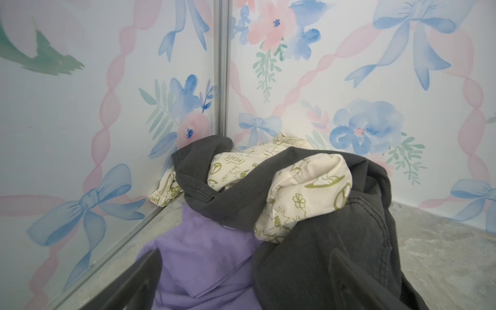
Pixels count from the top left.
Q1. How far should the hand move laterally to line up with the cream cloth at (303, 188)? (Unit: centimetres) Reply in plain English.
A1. Measured sideways from the fingers, the position of the cream cloth at (303, 188) is 6.2 cm to the right.

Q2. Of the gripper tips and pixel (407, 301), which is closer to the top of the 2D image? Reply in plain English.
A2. The gripper tips are closer to the top edge than pixel (407, 301).

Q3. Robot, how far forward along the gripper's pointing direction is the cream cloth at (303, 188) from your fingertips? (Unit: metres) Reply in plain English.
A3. The forward distance from the fingertips along the approach axis to the cream cloth at (303, 188) is 0.084 m.

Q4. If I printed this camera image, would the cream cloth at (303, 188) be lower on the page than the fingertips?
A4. No.

